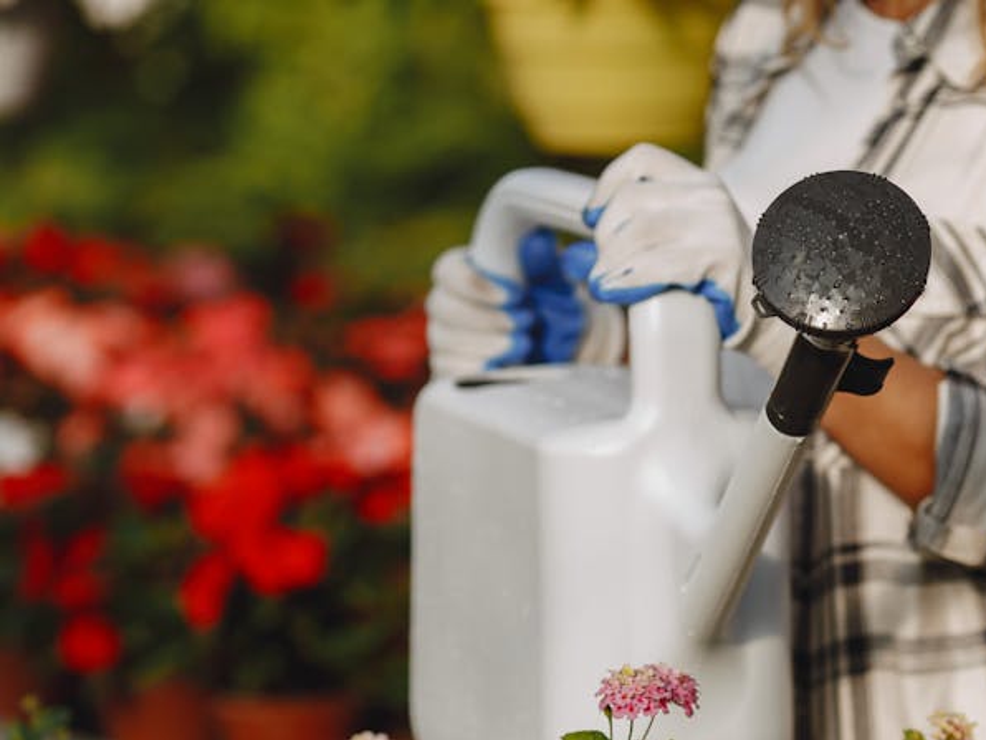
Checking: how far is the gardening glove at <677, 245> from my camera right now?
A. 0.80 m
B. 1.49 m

B. 1.49 m

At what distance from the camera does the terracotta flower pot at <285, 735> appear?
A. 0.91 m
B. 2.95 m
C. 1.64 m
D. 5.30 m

B. 2.95 m

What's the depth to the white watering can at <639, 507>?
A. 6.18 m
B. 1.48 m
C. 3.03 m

B. 1.48 m

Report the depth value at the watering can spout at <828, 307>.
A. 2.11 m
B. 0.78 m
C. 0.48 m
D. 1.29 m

D. 1.29 m

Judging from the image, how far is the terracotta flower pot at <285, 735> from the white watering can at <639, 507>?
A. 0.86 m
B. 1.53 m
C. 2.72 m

B. 1.53 m

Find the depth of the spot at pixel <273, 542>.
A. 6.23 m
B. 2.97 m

B. 2.97 m

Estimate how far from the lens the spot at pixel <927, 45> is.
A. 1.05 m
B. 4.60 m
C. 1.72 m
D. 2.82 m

C. 1.72 m

